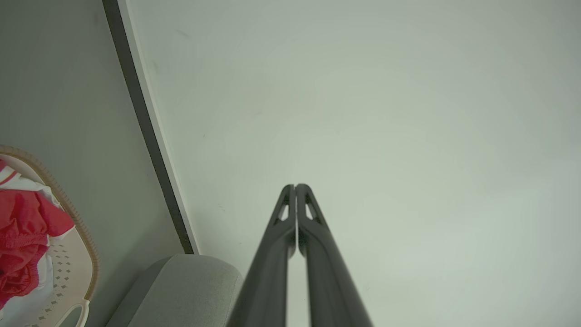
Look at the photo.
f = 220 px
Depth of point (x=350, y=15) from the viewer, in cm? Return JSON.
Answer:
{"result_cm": 53.5}
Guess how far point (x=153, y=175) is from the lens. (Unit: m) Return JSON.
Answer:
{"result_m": 0.758}
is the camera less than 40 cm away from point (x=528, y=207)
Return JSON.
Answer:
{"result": false}
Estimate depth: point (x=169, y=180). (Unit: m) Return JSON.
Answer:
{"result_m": 0.774}
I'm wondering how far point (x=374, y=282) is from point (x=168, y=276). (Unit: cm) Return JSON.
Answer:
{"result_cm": 86.8}
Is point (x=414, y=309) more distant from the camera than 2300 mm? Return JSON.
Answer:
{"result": false}
